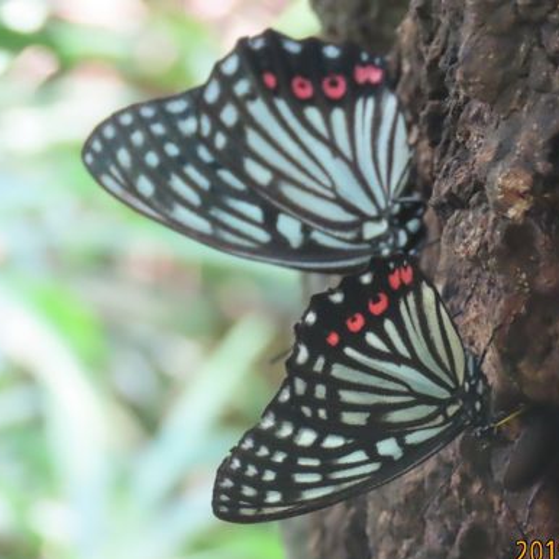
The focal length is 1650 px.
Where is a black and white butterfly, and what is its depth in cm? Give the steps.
Position in the image: (271, 158)
Opposite edges: (86, 144), (407, 167)
Size in the image = sqrt((407 - 86)^2 + (167 - 144)^2) = 322 px
True size ≈ 4.5 cm
Depth = focal length * true size / size in the image = 1650 * 4.5 / 322 = 23.1 cm
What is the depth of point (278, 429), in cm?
18.9
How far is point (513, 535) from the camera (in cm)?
18.4
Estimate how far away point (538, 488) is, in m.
0.18
